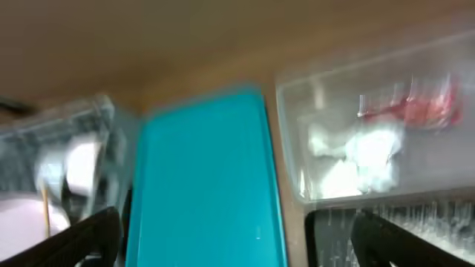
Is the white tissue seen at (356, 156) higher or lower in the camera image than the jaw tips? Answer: higher
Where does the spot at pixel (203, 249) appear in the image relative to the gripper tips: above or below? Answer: below
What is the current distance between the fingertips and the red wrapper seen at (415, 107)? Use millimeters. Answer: 385mm
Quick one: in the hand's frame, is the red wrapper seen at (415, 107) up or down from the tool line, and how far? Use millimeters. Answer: 44mm down
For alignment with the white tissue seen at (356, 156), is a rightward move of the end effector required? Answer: yes
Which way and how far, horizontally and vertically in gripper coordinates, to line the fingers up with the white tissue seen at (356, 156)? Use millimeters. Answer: 185mm right, 116mm down
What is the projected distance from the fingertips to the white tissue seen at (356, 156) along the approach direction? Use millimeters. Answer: 252mm
